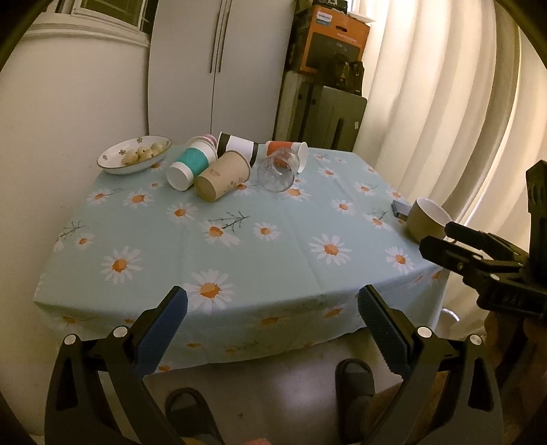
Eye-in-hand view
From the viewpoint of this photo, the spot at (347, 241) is 33.3 cm away.
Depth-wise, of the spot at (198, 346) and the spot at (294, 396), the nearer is the spot at (198, 346).
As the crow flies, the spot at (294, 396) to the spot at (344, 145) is 135.3 cm.
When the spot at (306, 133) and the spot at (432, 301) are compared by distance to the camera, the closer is the spot at (432, 301).
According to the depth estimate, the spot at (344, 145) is 125.3 cm from the camera.
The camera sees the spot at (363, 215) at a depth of 39.9 cm.
